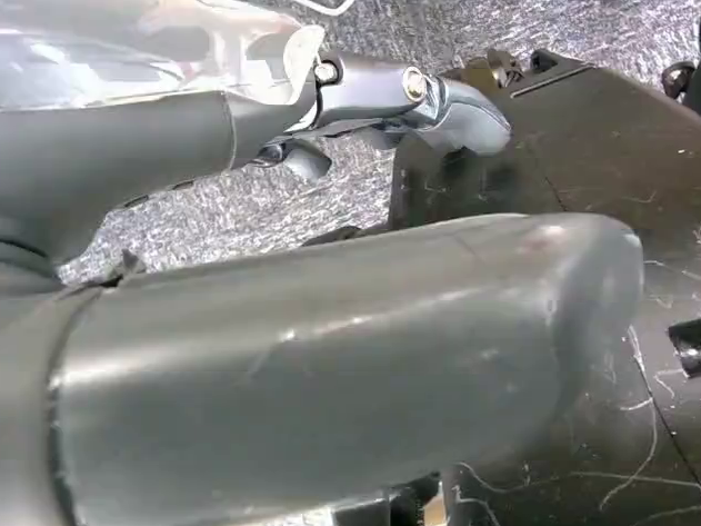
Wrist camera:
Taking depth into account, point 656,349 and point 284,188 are 0.694 m apart.
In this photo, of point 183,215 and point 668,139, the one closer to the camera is point 668,139.
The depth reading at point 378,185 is 0.716 m.
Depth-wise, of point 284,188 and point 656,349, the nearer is point 656,349.
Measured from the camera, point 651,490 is 0.077 m away.
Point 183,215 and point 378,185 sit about 0.323 m from each other.
